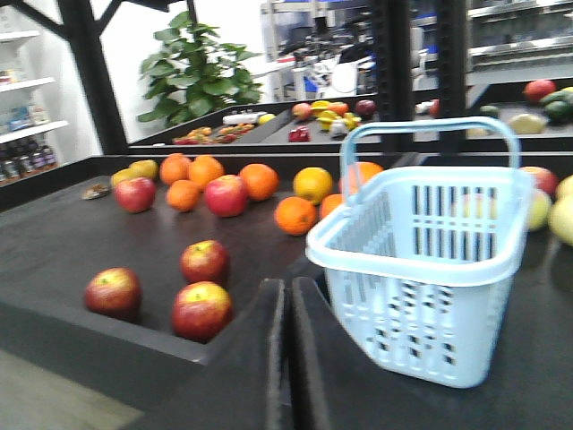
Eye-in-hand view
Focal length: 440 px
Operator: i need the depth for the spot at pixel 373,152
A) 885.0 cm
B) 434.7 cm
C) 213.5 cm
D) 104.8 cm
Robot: D
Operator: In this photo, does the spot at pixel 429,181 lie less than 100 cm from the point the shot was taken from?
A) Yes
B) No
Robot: A
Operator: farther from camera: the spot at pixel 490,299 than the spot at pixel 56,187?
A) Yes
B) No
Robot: B
